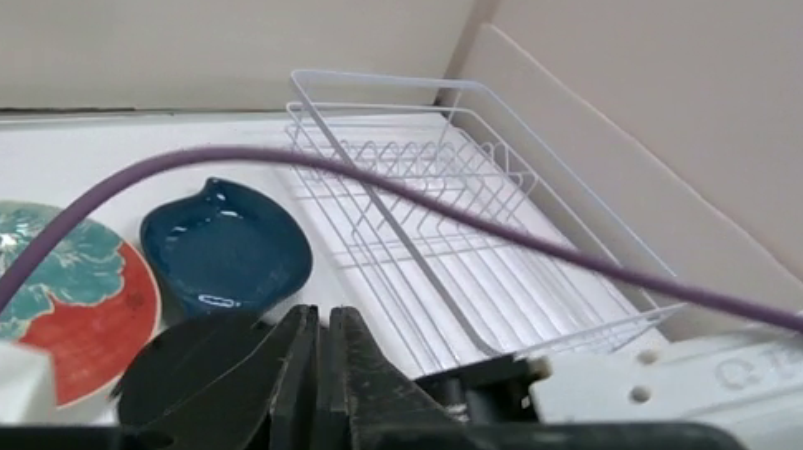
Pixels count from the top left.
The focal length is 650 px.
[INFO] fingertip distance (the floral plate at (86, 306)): 422 millimetres.
